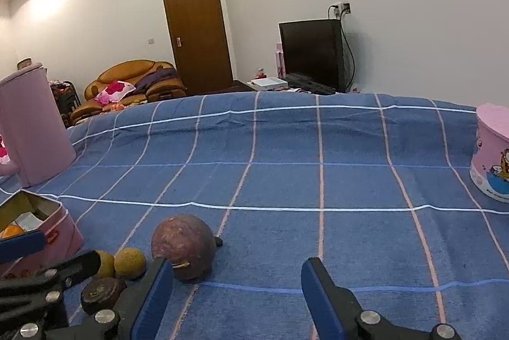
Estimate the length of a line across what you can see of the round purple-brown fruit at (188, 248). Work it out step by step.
Actual span ≈ 4.8 cm
Edges: (160, 223), (210, 267)
Span in pixels = sqrt((210 - 160)^2 + (267 - 223)^2) = 67 px
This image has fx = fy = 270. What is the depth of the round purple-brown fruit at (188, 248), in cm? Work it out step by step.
Distance from the camera = focal length * actual span / span in pixels = 270 * 4.8 / 67 = 19.3 cm
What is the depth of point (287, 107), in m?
0.362
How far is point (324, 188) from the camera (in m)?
0.273
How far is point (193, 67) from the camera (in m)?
4.016
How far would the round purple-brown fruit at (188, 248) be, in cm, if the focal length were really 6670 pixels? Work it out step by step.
Distance from the camera = focal length * actual span / span in pixels = 6670 * 4.8 / 67 = 477.9 cm
